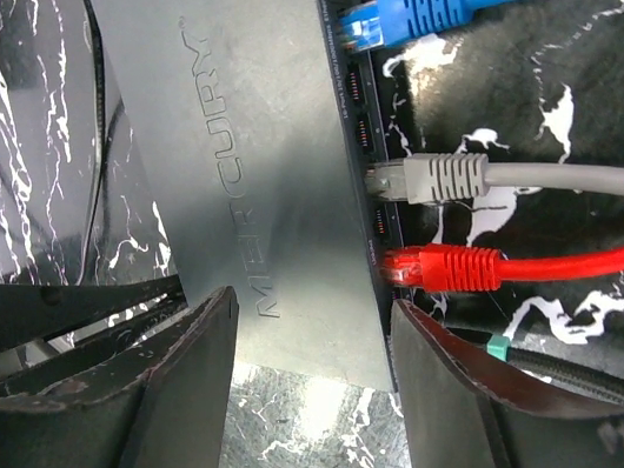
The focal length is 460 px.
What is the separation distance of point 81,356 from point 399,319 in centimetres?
12.6

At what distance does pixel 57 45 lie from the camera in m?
0.24

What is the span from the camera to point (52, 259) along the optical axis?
0.34 metres

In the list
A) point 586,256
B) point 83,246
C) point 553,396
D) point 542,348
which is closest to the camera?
point 553,396

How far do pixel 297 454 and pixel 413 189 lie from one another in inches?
6.78

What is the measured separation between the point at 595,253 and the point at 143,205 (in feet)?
0.68

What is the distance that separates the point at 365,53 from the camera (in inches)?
5.30

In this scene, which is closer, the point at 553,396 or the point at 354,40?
the point at 553,396

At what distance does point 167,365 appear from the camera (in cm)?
8.7

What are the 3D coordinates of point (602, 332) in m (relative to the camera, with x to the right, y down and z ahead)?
(0.084, 0.029, 0.131)

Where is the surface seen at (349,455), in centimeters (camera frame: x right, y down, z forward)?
(1.8, 10.6, 21.5)

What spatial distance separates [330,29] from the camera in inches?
4.88

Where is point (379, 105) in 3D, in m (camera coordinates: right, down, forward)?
(0.022, -0.041, 0.149)

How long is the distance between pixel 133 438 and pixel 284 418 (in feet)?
0.59

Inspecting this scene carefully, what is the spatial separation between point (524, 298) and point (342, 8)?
10.2cm

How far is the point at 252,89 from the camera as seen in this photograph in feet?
0.47

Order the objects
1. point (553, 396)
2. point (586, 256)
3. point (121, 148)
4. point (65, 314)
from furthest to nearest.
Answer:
1. point (121, 148)
2. point (65, 314)
3. point (586, 256)
4. point (553, 396)

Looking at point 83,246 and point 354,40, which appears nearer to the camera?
point 354,40

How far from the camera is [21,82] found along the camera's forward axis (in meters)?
0.28

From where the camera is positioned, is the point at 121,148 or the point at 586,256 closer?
the point at 586,256

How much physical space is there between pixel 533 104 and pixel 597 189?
3.0 cm

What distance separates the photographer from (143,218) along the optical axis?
0.25 metres

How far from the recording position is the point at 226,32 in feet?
0.46
